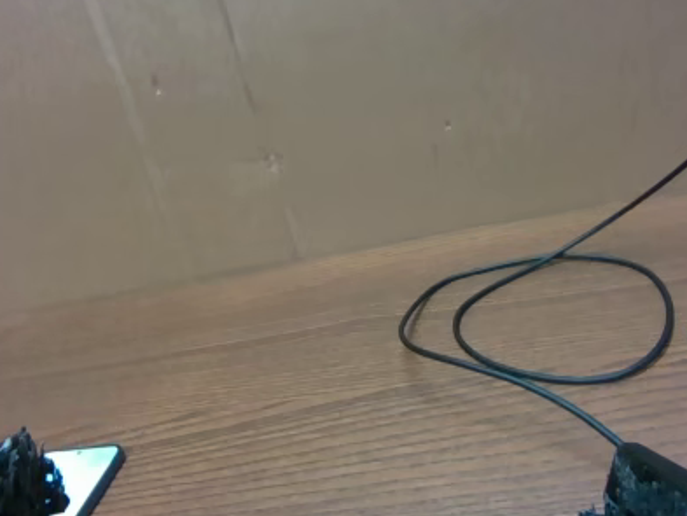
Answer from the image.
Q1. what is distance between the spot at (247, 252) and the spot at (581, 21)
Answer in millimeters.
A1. Approx. 420 mm

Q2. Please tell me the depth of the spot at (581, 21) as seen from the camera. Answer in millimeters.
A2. Approx. 528 mm

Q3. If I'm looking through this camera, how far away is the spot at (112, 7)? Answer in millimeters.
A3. Approx. 576 mm

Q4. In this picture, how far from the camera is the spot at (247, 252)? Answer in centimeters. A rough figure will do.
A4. Approx. 67 cm

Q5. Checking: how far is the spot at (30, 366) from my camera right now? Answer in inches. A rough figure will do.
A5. Approx. 23 in

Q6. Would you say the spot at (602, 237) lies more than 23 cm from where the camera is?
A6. Yes

